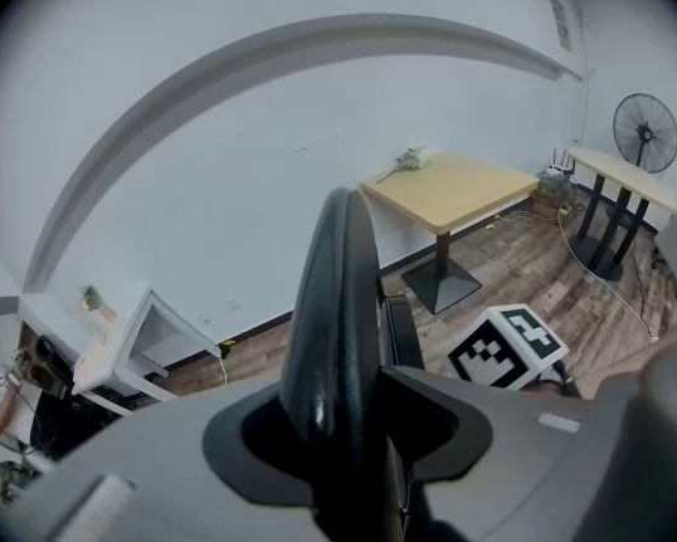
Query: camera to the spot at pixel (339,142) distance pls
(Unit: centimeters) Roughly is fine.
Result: approximately 83 centimeters
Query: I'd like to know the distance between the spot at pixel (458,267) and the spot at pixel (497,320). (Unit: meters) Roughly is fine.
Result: approximately 1.34 meters
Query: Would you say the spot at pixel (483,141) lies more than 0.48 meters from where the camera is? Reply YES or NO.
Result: YES
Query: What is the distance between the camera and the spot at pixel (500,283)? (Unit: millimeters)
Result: approximately 1046 millimeters
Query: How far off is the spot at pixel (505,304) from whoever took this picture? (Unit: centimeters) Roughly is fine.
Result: approximately 93 centimeters
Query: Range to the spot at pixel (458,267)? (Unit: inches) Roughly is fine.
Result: approximately 49 inches
